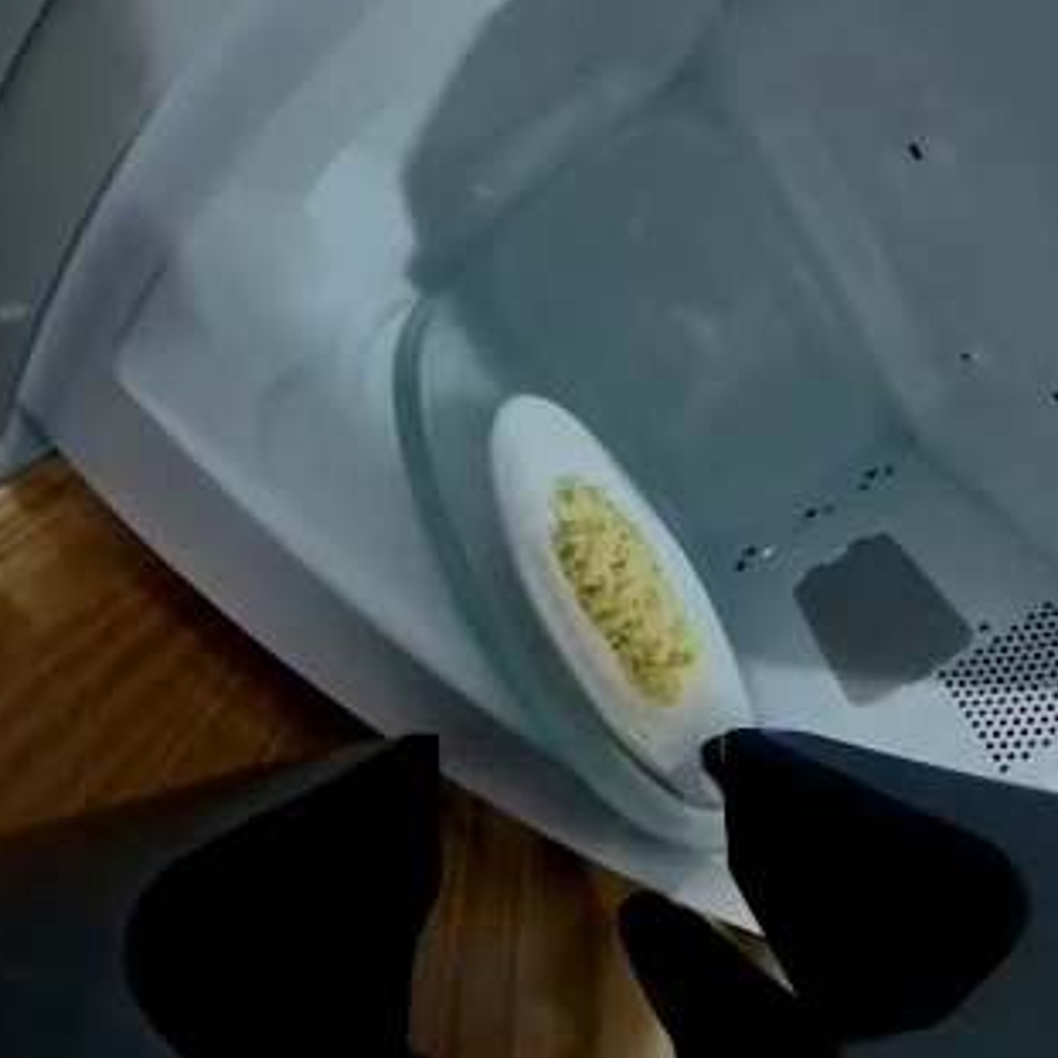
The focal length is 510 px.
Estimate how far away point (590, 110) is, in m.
0.219
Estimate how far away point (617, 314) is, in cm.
30.3
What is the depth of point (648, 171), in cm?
26.7
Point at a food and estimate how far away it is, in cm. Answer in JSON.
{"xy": [600, 546], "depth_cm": 17.2}
